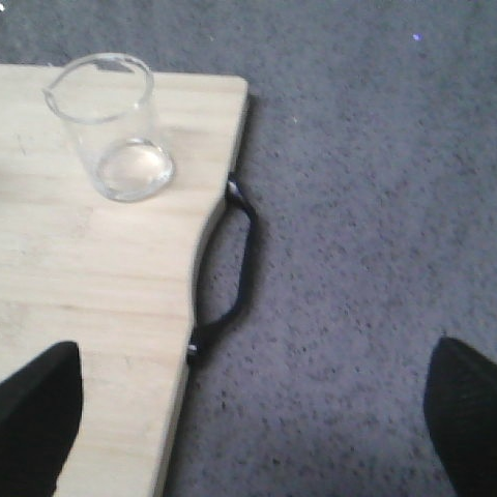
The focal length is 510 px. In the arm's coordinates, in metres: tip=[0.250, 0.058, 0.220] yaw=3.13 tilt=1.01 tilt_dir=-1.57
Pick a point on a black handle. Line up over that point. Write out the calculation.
Black handle: at (247, 261)
Where the gripper would land: (273, 481)
Offset right in the image: about -0.008 m
Offset up in the image: about 0.099 m
Image right, in the arm's axes = (cos(yaw), sin(yaw)) = (cos(3.13), sin(3.13)) = (-1.000, 0.012)
Image up, in the arm's axes = (-sin(yaw), cos(yaw)) = (-0.012, -1.000)
Move = offset right * image right + offset up * image up = -0.008 * (-1.000, 0.012) + 0.099 * (-0.012, -1.000) = (0.007, -0.099) m
New position = tip + move = (0.250, 0.058) + (0.007, -0.099) = (0.257, -0.041) m
Length of the move = sqrt(0.007^2 + (-0.099)^2) = 0.099 m
Lined up to begin with (within 0.02 m)? 0.099 >= 0.02, so no
